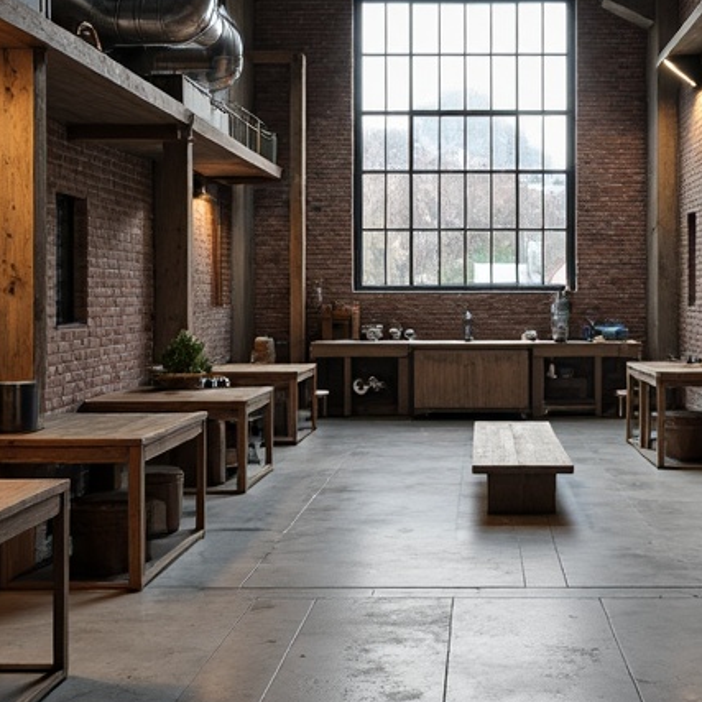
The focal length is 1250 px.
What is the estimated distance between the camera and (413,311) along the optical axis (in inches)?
621

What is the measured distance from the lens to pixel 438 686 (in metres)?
4.85

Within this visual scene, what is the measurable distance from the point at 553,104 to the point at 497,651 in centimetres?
1151

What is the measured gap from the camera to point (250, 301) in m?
15.4

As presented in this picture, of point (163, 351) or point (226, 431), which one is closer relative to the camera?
point (163, 351)

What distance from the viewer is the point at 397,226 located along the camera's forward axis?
52.2ft

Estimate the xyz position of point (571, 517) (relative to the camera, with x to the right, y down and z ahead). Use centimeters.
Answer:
(144, 107, 822)

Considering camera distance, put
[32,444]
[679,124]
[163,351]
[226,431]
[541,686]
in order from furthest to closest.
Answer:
[679,124] > [226,431] > [163,351] > [32,444] > [541,686]

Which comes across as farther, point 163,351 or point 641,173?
point 641,173

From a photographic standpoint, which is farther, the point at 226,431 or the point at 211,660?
the point at 226,431

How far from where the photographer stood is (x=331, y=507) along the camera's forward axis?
8.73m

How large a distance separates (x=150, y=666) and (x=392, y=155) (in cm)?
1136

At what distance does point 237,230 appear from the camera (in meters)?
15.0

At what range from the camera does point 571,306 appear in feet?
51.3

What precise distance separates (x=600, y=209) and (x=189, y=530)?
9.18 m

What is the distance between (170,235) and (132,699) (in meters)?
5.46

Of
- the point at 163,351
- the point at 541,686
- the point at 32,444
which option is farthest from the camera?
the point at 163,351

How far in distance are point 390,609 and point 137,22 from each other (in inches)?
233

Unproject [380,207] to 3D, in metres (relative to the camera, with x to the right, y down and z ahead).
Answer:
(0.38, -1.84, 15.91)

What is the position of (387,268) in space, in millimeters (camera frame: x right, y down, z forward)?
(470, -1065, 15938)

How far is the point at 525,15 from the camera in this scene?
51.3 ft

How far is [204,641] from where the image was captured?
555 centimetres

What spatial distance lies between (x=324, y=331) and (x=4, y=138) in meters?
9.16
